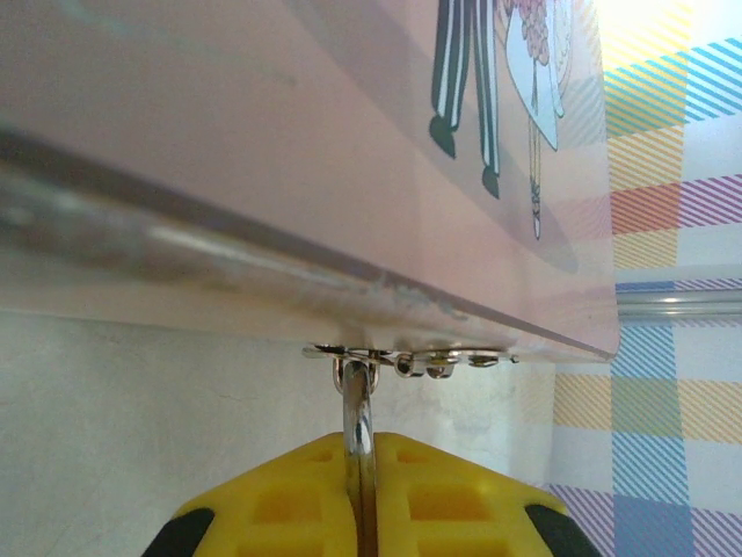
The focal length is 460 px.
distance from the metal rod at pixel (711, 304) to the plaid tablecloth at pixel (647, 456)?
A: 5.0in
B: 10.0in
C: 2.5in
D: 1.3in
B
